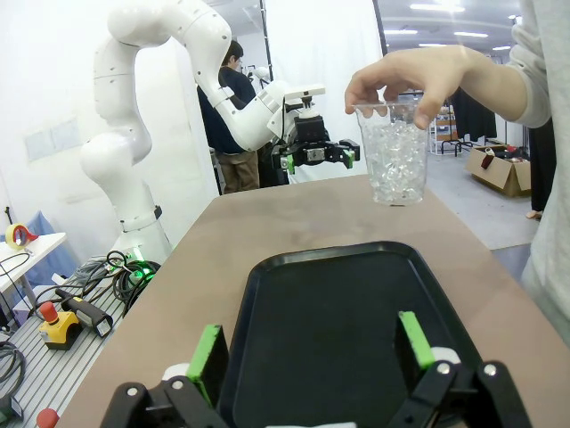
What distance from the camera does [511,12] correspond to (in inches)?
159.80

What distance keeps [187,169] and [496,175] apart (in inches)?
108.53

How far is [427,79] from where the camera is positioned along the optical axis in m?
0.317

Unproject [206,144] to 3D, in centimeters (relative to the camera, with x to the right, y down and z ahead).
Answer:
(-49.5, -49.2, 191.9)

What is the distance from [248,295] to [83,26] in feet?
7.047

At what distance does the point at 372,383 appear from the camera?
0.284 metres

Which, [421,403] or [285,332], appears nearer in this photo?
[421,403]

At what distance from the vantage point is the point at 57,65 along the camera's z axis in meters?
1.589

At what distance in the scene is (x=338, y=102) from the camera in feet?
7.615

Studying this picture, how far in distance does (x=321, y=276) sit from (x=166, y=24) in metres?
0.611

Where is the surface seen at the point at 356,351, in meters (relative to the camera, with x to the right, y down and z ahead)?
(0.079, 0.142, 0.329)

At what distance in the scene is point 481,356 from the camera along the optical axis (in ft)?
0.912

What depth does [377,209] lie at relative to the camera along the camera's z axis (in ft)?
2.201

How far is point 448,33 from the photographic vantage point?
4.821 meters

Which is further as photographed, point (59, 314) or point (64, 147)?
point (64, 147)

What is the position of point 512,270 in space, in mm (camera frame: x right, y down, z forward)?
(1390, 292, 1600)

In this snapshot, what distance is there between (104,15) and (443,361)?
2275mm

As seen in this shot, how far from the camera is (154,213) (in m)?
0.811

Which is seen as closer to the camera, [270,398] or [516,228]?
[270,398]

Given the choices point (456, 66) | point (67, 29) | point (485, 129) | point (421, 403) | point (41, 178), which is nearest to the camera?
point (421, 403)

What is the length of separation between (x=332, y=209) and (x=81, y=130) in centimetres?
190.2

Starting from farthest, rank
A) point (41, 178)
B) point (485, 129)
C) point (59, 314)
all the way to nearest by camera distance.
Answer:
1. point (485, 129)
2. point (41, 178)
3. point (59, 314)

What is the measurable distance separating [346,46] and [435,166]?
7.392 feet
